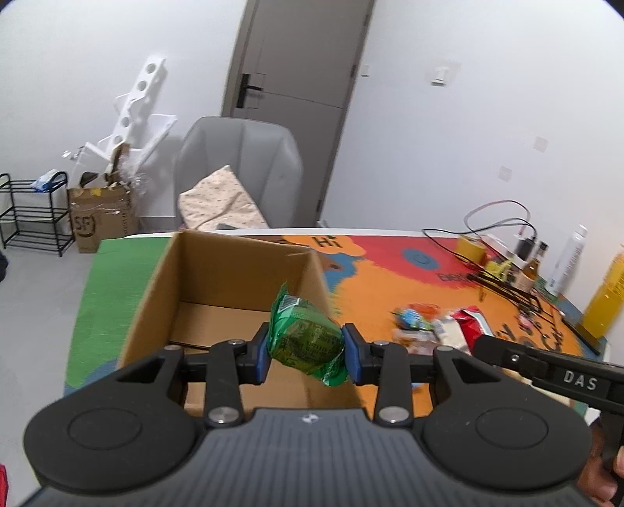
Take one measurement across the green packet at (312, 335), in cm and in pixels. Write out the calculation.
Physical span ≈ 3.1 cm
Edges: (296, 369), (323, 313)
Apparent span = √((323 − 296)² + (369 − 313)²) = 62 px
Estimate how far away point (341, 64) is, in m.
1.73
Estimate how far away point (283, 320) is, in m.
0.13
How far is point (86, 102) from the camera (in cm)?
120.0
